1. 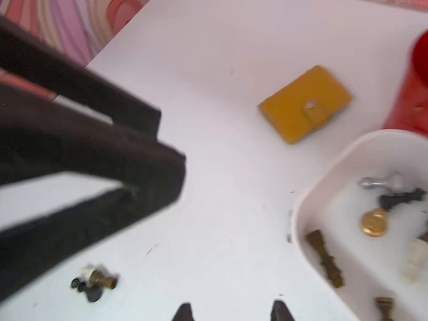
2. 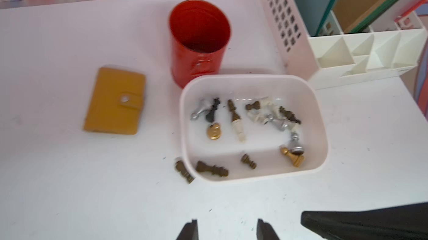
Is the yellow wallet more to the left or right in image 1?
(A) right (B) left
(A)
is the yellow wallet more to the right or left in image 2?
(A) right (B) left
(B)
